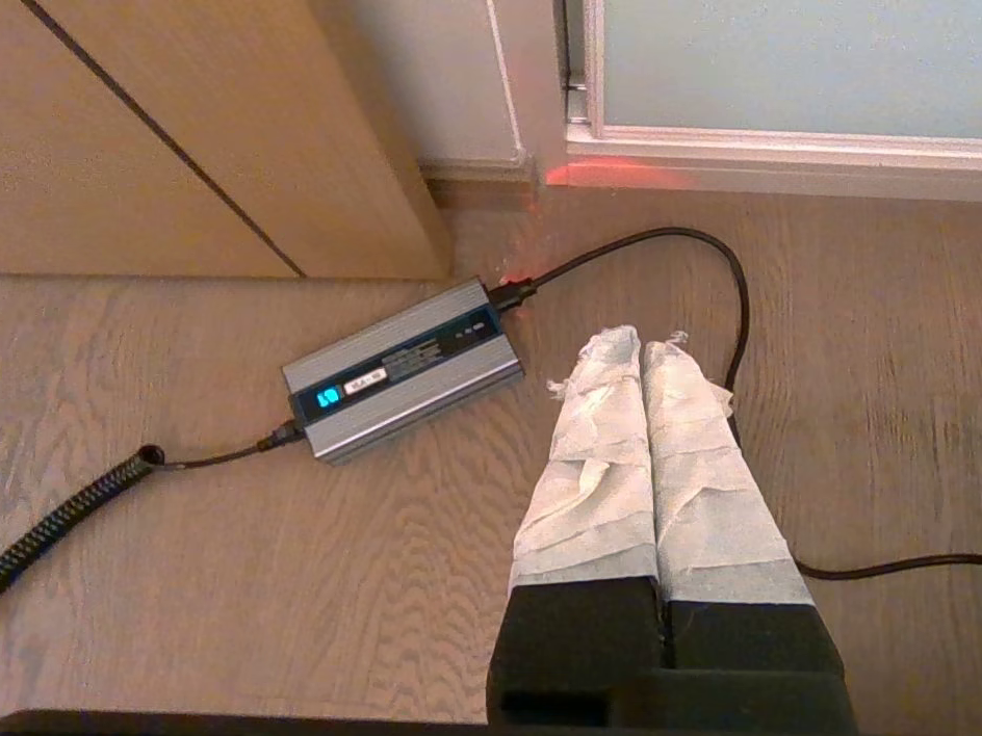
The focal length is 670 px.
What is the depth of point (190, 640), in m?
0.67
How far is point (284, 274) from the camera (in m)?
0.74
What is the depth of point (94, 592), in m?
0.70
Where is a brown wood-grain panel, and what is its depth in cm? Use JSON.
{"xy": [110, 135], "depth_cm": 50.7}
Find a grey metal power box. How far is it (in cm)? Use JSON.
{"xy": [404, 368], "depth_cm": 67.9}
